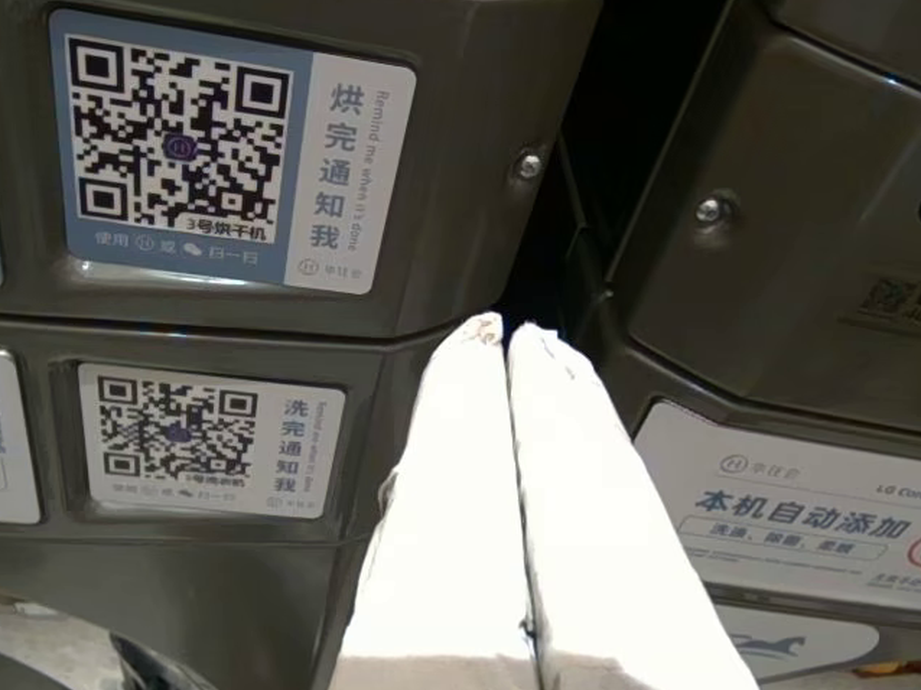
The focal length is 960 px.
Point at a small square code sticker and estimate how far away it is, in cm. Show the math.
Position in the image: (208, 445)
Opposite edges: (86, 434), (336, 451)
Size in the image = sqrt((336 - 86)^2 + (451 - 434)^2) = 251 px
Real size ≈ 9.8 cm
Distance from the camera = focal length * real size / size in the image = 960 * 9.8 / 251 = 37.5 cm
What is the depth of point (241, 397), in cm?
36.1
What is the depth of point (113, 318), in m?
0.323
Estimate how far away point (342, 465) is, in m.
0.396
